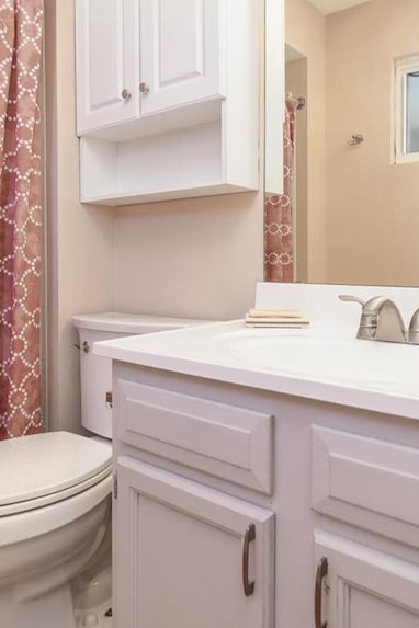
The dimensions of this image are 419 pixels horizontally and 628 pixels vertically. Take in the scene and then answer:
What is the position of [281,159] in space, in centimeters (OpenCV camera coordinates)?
(21, -45, 137)

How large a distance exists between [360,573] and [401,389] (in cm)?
26

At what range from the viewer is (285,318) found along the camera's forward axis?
4.05 feet

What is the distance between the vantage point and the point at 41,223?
1.63 metres

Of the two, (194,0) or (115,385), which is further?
(194,0)

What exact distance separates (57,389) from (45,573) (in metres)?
0.64

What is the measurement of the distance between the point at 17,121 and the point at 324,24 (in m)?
1.01

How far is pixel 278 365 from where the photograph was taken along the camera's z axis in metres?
0.93

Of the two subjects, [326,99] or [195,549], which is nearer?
[195,549]

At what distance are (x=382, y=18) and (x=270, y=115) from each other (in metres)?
0.37

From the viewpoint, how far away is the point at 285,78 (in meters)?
1.32

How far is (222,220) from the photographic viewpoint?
4.99ft

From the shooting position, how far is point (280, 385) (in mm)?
732

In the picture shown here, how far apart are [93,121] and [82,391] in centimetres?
92

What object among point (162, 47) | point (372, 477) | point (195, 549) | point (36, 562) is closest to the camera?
point (372, 477)

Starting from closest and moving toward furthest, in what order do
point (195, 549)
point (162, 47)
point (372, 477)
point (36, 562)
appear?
point (372, 477), point (195, 549), point (36, 562), point (162, 47)

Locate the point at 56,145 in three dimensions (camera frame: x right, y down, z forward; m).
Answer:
(-0.53, -0.59, 1.63)

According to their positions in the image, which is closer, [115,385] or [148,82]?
[115,385]

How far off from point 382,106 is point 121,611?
127cm

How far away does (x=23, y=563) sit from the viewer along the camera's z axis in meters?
1.12

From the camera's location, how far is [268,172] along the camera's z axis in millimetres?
1389

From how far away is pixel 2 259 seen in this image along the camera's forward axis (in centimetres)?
161

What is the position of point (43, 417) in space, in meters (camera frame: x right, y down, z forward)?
(-0.60, 0.36, 1.82)
